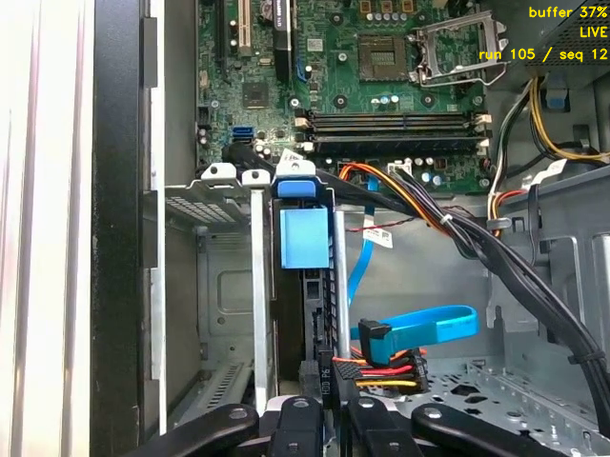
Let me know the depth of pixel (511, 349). The camera is 11.9 inches from pixel (511, 349).
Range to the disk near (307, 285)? Close to 6.8 inches.
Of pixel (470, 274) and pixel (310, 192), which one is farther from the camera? Pixel (470, 274).
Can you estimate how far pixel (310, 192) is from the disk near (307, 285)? Straight line: 1.7 inches.
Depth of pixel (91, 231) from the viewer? The camera is 5.8 inches from pixel (91, 231).
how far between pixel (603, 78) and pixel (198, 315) ~16.1 inches
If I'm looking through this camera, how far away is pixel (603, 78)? The camera is 13.0 inches from pixel (603, 78).
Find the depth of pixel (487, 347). I'd estimate 12.7 inches.
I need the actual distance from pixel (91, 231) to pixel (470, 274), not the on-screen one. Close to 11.6 inches.
